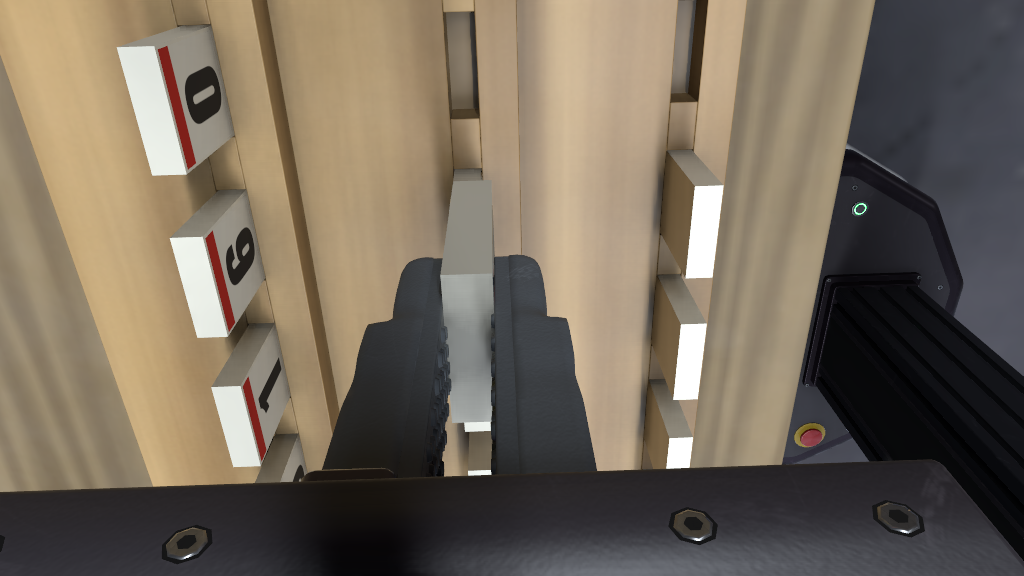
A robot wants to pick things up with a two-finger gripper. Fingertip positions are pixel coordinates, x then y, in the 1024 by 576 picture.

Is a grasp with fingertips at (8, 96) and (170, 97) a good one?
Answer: No

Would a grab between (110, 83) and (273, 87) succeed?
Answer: Yes

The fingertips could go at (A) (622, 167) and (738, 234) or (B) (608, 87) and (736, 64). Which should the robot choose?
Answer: A

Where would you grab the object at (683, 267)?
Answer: [[642, 202], [722, 201]]

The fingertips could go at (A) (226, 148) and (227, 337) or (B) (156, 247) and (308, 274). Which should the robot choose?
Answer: B

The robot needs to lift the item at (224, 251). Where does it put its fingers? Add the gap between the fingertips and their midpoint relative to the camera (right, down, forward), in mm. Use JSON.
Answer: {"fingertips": [[174, 224], [284, 282]], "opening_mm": 42, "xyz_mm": [-101, -12, 249]}

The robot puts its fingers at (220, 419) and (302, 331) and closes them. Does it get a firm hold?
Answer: Yes

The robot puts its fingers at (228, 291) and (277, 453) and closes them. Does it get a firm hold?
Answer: No

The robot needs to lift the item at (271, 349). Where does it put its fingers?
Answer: [[201, 371], [319, 376]]

